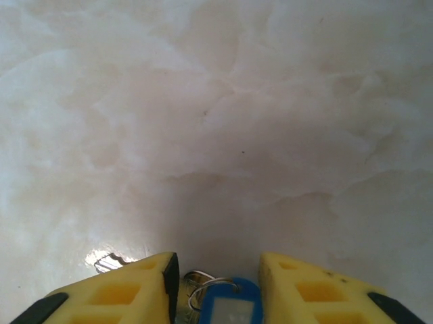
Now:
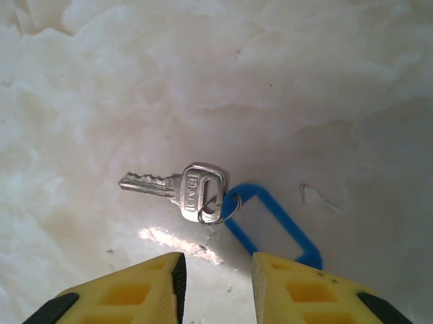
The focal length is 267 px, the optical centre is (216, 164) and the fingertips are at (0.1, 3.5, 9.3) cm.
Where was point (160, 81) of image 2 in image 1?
[112, 141]
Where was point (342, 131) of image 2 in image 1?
[321, 204]
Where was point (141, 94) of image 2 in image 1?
[87, 155]
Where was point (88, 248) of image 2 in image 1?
out of view
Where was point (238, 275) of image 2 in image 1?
out of view
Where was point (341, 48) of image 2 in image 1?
[316, 117]
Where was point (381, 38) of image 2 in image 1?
[355, 108]
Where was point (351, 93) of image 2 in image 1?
[328, 164]
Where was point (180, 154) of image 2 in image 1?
[139, 228]
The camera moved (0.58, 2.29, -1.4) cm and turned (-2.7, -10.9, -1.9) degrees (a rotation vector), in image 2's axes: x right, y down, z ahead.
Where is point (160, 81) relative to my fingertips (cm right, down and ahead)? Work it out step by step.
Same point in image 1: (112, 141)
Lens distortion: small
With the camera's turn undone = (112, 141) rotated by (2.7, 10.9, 1.9) degrees = (168, 127)
Disparity in y = 127 − 81 = 46 px
Pixels from centre = 127 − 164 = -37 px
Depth = (focal length × move down − pixels from centre × move ahead) / disparity = (267 × 2.29 − (-37) × (-1.4)) / 46 = (611.43 − 51.8) / 46 = 559.63 / 46 = 12.2 cm
Right of the camera = (x − centre x) × depth / focal length = (160 − 216) × 12.2 / 267 = -2.6 cm
Down from the camera = (y − centre y) × depth / focal length = (81 − 164) × 12.2 / 267 = -3.8 cm
From the fingertips = (right, down, depth) − fingertips = (-2.6, -3.8, 12.2) − (0.1, 3.5, 9.3) = (-2.7, -7.3, 2.9) cm
Would the fingertips close on that exact spot? no
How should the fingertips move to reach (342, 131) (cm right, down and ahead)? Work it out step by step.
Same point in image 1: (321, 204)
Lens distortion: small
With the camera's turn undone = (321, 204) rotated by (2.7, 10.9, 1.9) degrees = (383, 199)
Disparity in y = 199 − 131 = 68 px
Pixels from centre = 199 − 164 = 35 px
Depth = (focal length × move down − pixels from centre × move ahead) / disparity = (267 × 2.29 − 35 × (-1.4)) / 68 = (611.43 − (-49)) / 68 = 660.43 / 68 = 9.7 cm
Right of the camera = (x − centre x) × depth / focal length = (342 − 216) × 9.7 / 267 = 4.6 cm
Down from the camera = (y − centre y) × depth / focal length = (131 − 164) × 9.7 / 267 = -1.2 cm
From the fingertips = (right, down, depth) − fingertips = (4.6, -1.2, 9.7) − (0.1, 3.5, 9.3) = (4.5, -4.7, 0.4) cm
Would the fingertips close on that exact spot? no
